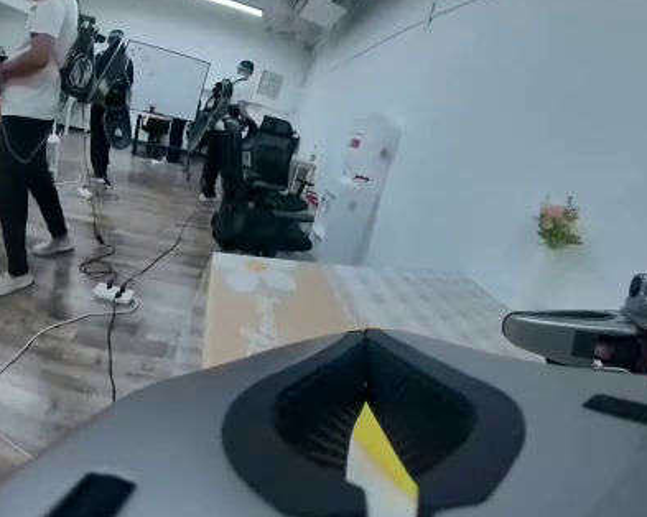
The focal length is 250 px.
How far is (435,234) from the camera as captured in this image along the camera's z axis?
958 mm

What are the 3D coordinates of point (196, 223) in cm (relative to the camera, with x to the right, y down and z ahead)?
(-91.0, -22.5, 169.4)

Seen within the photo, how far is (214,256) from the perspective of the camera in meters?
0.478

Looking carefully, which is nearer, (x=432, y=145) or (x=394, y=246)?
(x=432, y=145)

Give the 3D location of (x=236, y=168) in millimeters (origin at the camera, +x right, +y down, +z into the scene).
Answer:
(-407, -395, 1061)

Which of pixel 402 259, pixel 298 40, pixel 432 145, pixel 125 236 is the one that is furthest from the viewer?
pixel 298 40

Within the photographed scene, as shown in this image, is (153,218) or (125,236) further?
(153,218)

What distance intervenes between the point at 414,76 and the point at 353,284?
118.3 centimetres

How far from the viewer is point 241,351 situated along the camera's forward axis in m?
0.322

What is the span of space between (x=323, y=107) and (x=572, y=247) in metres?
2.237

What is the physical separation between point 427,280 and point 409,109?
947 millimetres

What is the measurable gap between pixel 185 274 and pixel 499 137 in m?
1.524

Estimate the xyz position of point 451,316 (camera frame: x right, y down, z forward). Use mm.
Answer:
(278, 139, 511)

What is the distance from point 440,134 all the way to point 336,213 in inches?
26.25

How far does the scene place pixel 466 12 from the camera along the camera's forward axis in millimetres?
665

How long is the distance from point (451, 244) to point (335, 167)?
1190 mm

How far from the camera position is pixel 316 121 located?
7.160ft

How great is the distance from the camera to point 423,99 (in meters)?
0.974

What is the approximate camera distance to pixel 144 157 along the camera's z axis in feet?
7.906

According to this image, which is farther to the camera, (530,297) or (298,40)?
(298,40)

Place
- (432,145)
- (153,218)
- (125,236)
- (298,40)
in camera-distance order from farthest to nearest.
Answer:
(298,40) → (153,218) → (125,236) → (432,145)

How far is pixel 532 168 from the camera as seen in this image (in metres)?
0.576

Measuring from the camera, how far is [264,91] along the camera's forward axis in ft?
8.474
